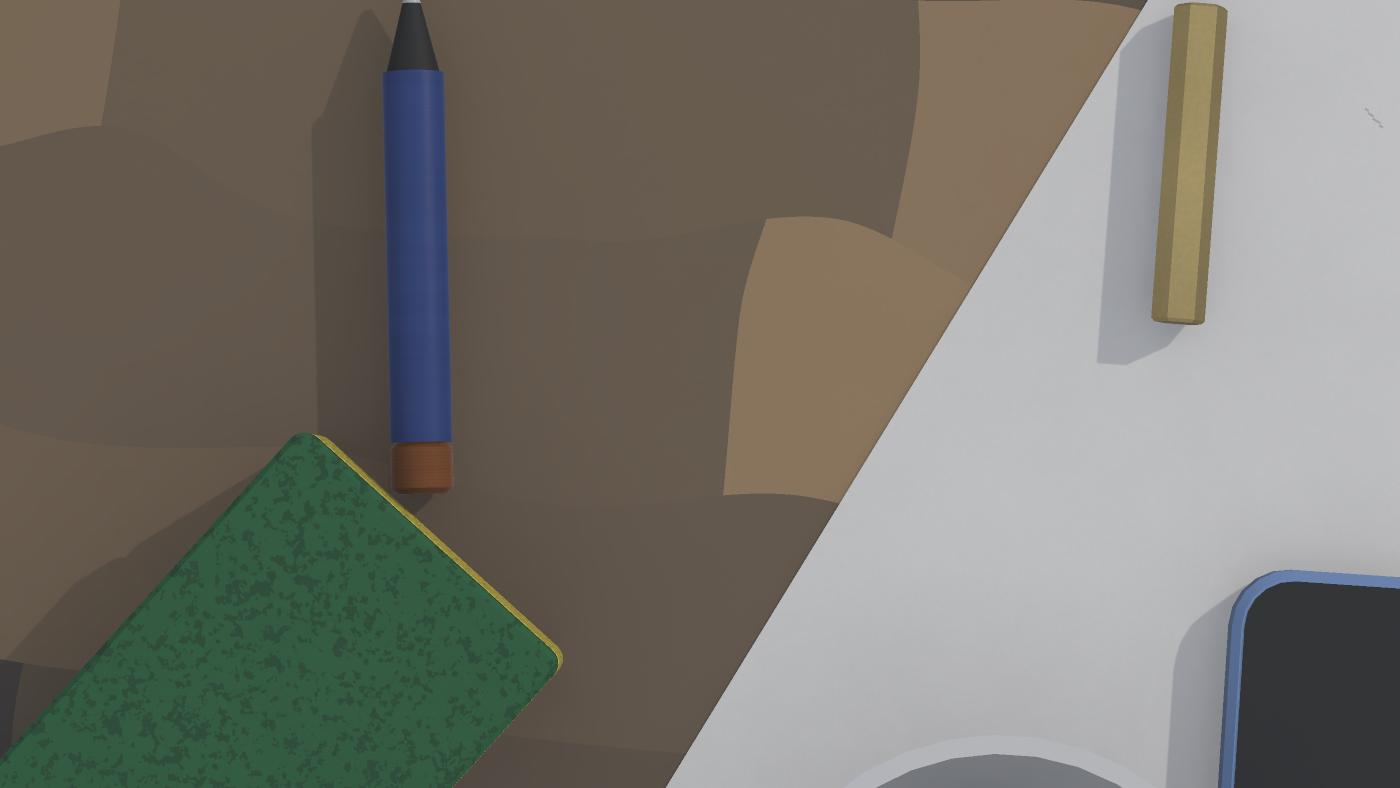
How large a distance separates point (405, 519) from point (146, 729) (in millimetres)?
58

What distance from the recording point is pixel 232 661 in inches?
26.03

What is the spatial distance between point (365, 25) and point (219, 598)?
10.9 centimetres

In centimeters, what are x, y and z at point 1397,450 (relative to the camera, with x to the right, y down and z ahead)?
(12.6, 1.0, 68.9)

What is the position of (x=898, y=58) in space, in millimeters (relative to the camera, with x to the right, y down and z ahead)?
(36, -61, 692)

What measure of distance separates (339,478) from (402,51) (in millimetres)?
79

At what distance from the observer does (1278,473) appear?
0.689 metres

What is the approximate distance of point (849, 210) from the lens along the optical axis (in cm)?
69.1

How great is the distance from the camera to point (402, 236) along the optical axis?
680 millimetres

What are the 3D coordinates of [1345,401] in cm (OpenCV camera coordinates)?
(11.6, 0.1, 68.9)

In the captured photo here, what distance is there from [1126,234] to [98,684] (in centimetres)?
20.0

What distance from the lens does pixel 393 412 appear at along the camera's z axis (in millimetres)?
681

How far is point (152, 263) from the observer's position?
0.691 metres

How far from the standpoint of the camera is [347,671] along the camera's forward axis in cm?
66.1

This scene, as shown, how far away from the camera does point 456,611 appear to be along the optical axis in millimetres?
661

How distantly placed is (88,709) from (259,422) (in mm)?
63

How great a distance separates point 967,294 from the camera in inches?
27.19

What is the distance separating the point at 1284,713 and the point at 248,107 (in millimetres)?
215
